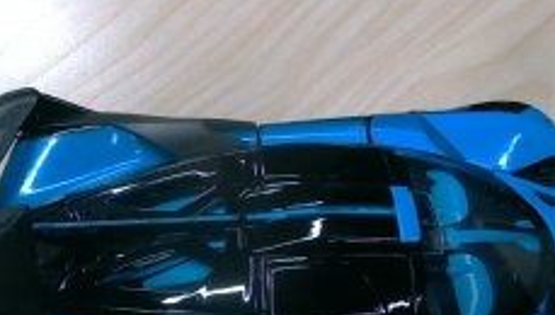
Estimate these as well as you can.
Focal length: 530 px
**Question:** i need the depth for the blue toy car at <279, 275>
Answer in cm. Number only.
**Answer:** 8.3

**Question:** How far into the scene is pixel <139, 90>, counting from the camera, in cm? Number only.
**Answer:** 15.7

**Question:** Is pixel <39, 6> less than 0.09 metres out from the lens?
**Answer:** no

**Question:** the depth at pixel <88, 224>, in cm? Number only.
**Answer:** 8.6

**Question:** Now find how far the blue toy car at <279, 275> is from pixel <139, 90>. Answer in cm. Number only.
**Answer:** 9.3

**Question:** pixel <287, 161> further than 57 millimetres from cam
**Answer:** yes

